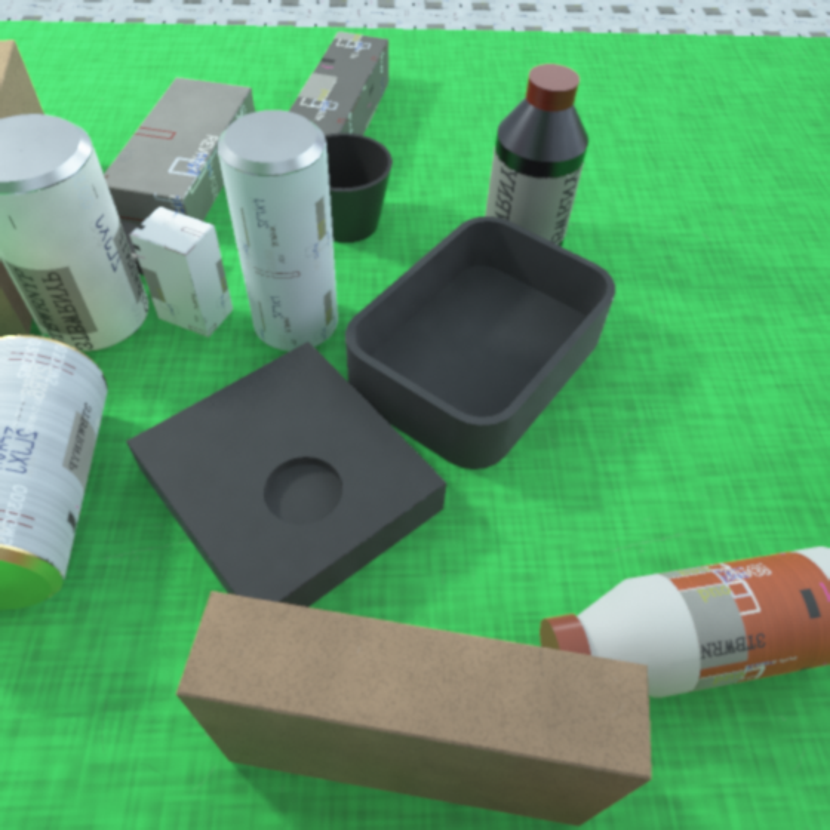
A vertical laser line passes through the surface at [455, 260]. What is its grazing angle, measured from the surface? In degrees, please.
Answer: 0
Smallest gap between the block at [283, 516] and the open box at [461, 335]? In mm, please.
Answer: 7
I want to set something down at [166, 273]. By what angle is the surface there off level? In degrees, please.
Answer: 90
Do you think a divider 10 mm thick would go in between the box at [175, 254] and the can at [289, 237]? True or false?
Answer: True.
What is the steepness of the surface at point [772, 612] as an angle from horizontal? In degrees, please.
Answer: 15
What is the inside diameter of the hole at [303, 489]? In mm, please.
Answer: 39
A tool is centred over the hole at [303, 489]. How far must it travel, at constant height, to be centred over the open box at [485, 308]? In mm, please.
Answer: 149
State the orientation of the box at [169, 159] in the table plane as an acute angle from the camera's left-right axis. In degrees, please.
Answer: 79
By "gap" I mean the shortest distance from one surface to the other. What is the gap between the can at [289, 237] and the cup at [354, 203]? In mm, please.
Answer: 47
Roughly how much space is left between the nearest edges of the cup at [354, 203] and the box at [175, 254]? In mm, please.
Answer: 81
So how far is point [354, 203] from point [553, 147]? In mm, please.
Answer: 132
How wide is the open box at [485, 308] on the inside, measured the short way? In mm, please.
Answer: 99
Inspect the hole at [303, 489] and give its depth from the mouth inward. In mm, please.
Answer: 7
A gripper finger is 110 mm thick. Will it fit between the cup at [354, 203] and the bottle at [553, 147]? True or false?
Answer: False.
